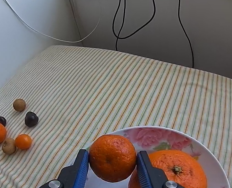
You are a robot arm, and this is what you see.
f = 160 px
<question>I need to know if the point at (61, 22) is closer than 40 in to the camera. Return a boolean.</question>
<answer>True</answer>
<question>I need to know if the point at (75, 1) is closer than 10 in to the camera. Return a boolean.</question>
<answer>False</answer>
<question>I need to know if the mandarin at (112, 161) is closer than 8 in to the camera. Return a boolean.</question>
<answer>True</answer>
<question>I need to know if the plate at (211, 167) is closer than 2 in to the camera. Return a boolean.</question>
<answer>False</answer>
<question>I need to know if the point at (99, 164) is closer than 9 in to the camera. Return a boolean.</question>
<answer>True</answer>
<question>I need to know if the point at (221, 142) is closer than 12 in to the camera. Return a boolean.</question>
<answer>True</answer>
